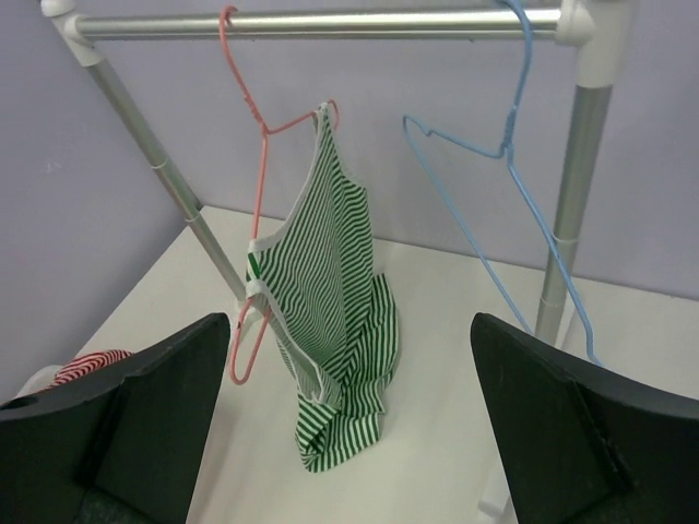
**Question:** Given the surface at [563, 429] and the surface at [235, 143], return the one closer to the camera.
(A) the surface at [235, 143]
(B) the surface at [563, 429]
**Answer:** (B) the surface at [563, 429]

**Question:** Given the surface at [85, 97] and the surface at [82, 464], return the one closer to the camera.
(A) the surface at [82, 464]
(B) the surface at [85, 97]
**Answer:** (A) the surface at [82, 464]

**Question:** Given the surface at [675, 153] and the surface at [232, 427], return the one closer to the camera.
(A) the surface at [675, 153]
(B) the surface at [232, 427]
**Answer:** (A) the surface at [675, 153]

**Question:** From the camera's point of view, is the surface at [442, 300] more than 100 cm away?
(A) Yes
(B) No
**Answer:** (B) No

